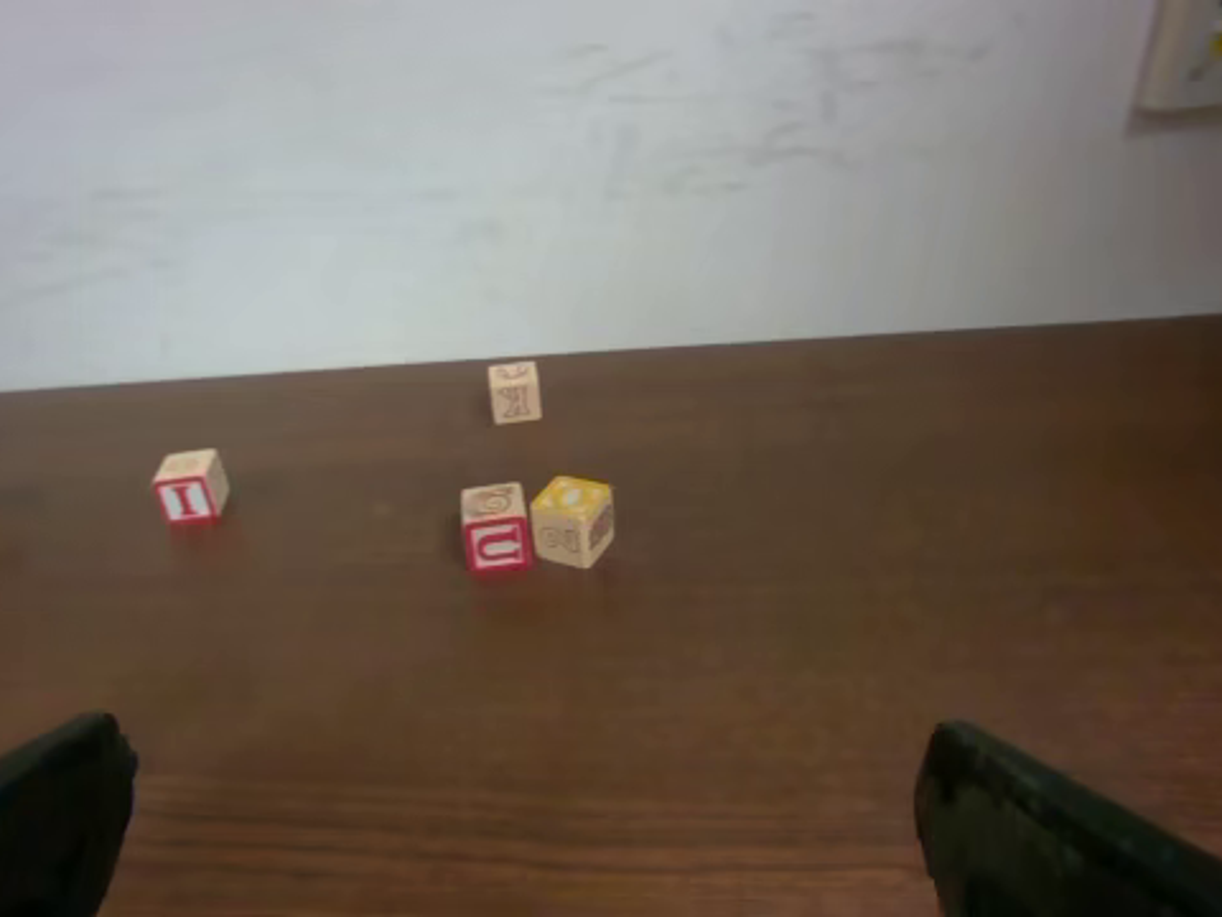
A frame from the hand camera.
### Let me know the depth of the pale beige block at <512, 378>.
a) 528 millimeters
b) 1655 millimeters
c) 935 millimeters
a) 528 millimeters

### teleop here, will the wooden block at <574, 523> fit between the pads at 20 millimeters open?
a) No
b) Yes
a) No

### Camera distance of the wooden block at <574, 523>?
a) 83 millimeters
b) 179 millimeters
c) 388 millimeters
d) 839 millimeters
c) 388 millimeters

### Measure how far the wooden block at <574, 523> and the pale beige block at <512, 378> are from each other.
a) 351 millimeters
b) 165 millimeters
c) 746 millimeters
b) 165 millimeters

